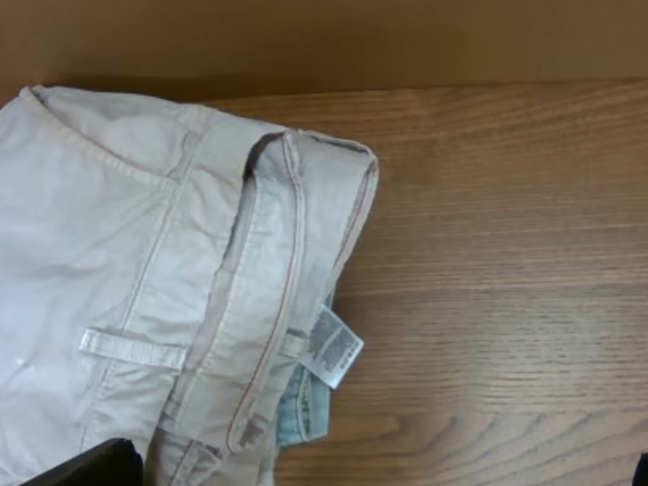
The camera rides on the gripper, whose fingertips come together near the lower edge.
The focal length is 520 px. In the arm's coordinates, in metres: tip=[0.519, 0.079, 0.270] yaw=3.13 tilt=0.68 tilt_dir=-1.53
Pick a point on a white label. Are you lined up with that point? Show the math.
White label: at (334, 343)
Spot straight below the gripper: (405, 420)
Gap right in the picture ≈ -0.045 m
Gap up in the picture ≈ 0.048 m
Picture right, in the arm's axes = (cos(yaw), sin(yaw)) = (cos(3.13), sin(3.13)) = (-1.000, 0.012)
Picture up, in the arm's axes = (-sin(yaw), cos(yaw)) = (-0.012, -1.000)
Move = gap right · picture right + gap up · picture up = -0.045 · (-1.000, 0.012) + 0.048 · (-0.012, -1.000) = (0.044, -0.049) m
New position = tip + move = (0.519, 0.079) + (0.044, -0.049) = (0.563, 0.030) m
Distance to move = √(0.044² + (-0.049)²) = 0.066 m
Lined up (within 0.02 m)? 0.066 ≥ 0.02, so no
